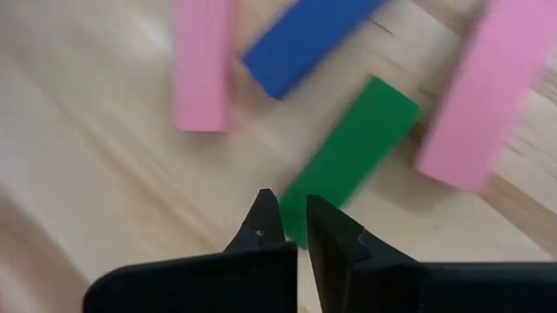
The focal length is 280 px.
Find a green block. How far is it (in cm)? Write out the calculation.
Location: (376, 124)
Endpoints: (288, 236), (400, 93)
Span in pixels = sqrt((400 - 288)^2 + (236 - 93)^2) = 182 px
Actual span ≈ 7.3 cm
Depth = focal length * actual span / span in pixels = 280 * 7.3 / 182 = 11.2 cm
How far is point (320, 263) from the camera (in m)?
0.088
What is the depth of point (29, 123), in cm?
17.6
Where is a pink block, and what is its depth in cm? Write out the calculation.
Location: (511, 43)
Endpoints: (457, 72), (523, 102)
Span in pixels = sqrt((523 - 457)^2 + (102 - 72)^2) = 72 px
Actual span ≈ 2.4 cm
Depth = focal length * actual span / span in pixels = 280 * 2.4 / 72 = 9.3 cm
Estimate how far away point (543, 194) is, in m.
0.110
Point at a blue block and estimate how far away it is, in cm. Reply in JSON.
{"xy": [318, 22], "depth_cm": 11.5}
